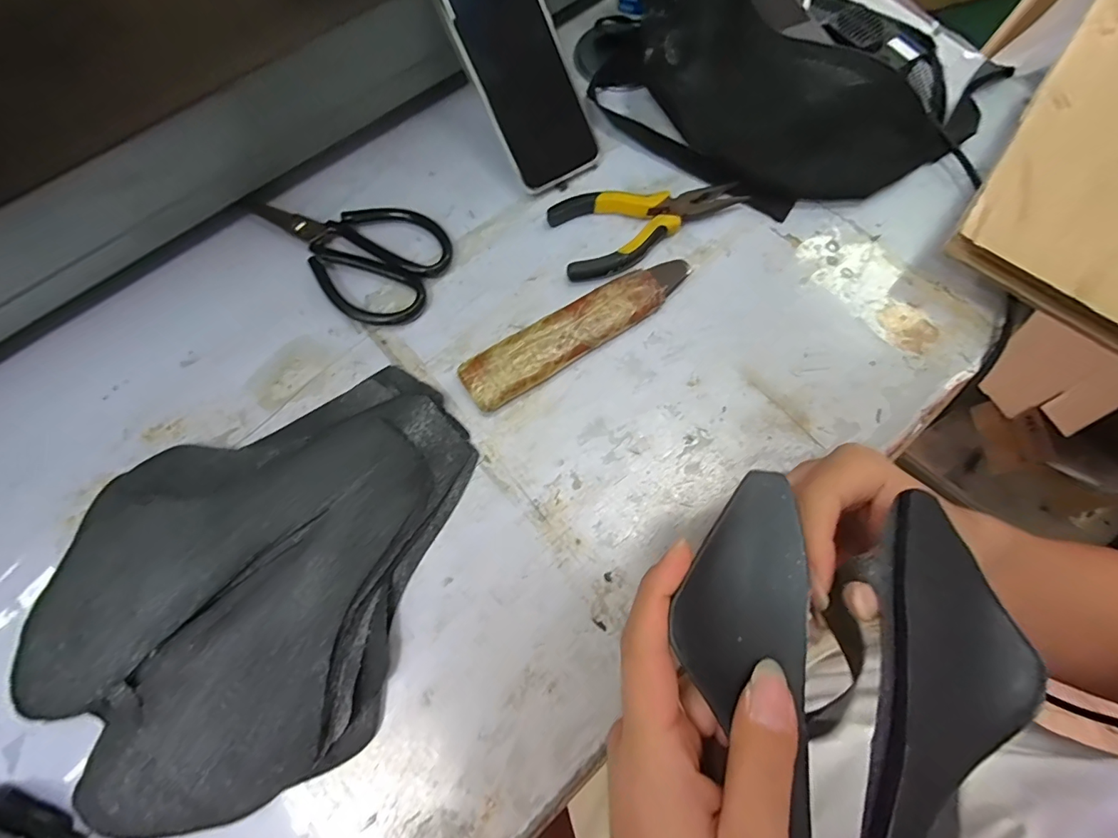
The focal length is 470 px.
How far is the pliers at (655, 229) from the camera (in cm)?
38.1
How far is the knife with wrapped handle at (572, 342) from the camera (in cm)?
34.8
